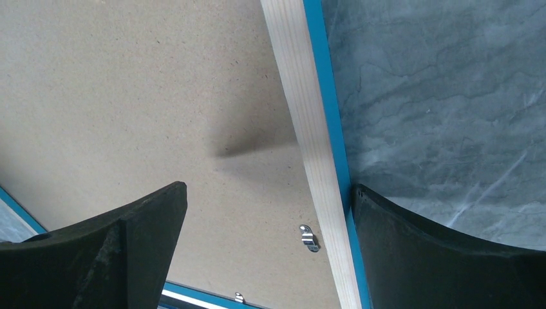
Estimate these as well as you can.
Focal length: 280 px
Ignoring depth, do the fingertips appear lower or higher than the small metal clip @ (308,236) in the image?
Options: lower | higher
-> higher
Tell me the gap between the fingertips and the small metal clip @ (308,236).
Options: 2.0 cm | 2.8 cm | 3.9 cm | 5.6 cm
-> 5.6 cm
